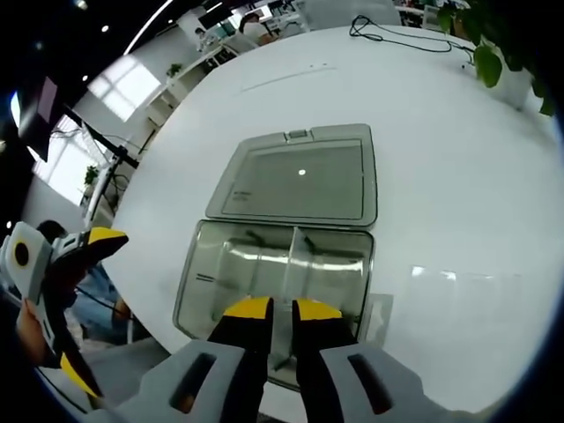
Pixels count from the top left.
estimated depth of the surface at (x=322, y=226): 12.9 cm
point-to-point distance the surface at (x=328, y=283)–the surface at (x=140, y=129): 521.6 cm
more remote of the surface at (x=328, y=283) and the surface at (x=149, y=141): The surface at (x=149, y=141)
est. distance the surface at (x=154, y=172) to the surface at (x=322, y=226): 51.2 cm
